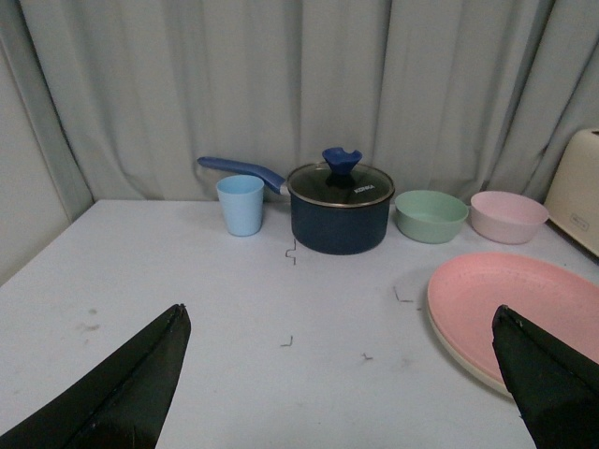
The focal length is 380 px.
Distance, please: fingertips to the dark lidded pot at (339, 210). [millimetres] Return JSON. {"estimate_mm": 433}
